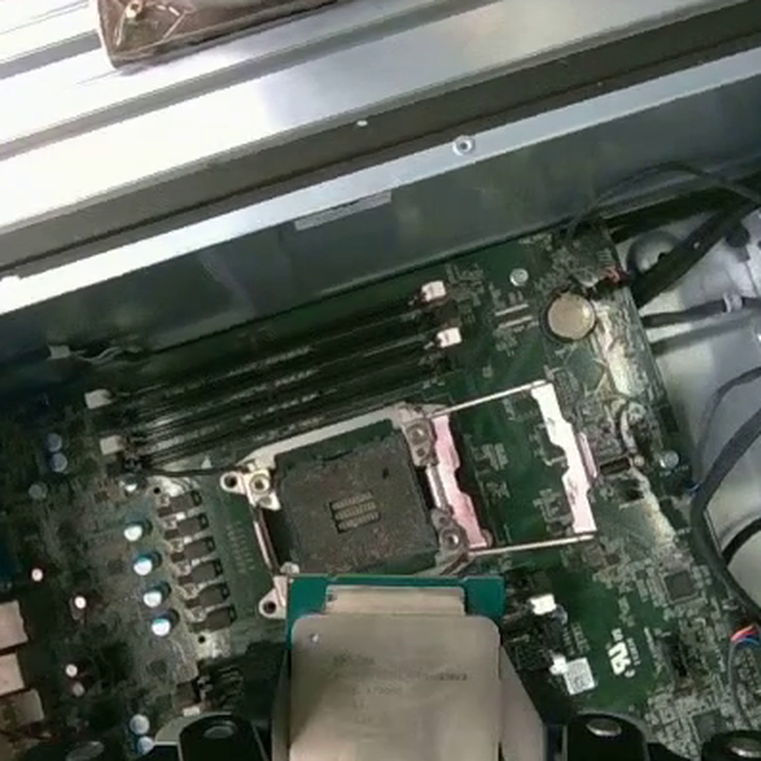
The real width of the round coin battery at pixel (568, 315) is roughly 0.8 in.
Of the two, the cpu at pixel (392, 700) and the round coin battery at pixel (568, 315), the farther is the round coin battery.
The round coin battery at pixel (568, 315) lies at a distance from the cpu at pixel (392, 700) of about 8.3 in.
